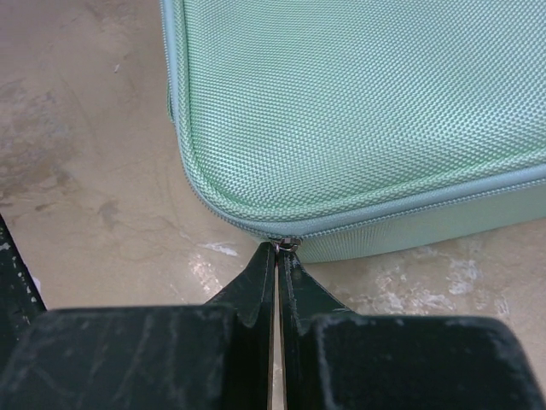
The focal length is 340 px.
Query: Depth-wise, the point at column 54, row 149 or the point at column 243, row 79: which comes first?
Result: the point at column 243, row 79
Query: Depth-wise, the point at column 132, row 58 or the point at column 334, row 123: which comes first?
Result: the point at column 334, row 123
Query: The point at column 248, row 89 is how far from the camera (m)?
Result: 0.126 m
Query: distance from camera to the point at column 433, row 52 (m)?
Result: 0.112 m
